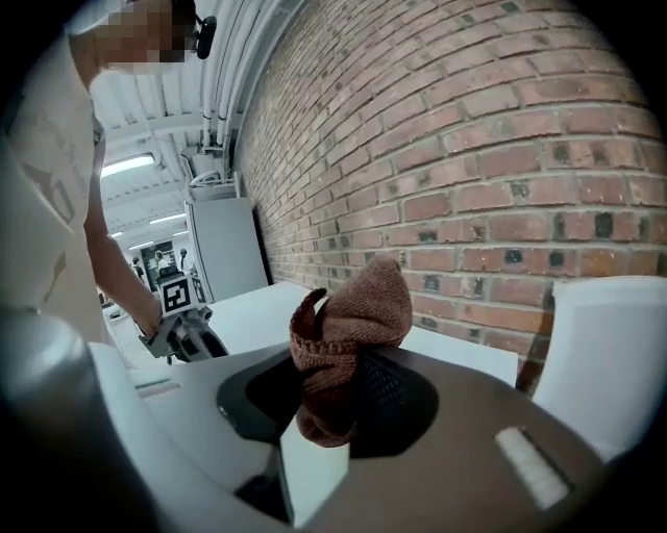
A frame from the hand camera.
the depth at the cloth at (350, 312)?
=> The camera is separated from the cloth at (350, 312) by 8.8 cm.
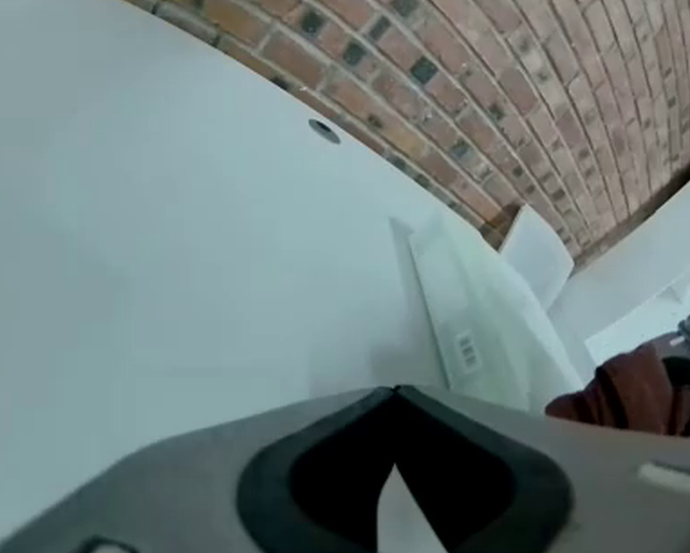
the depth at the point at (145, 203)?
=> The camera is separated from the point at (145, 203) by 14.8 cm.
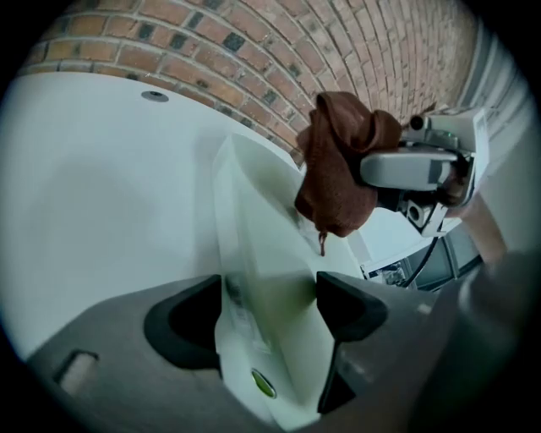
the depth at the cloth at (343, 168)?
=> The camera is separated from the cloth at (343, 168) by 8.2 cm.
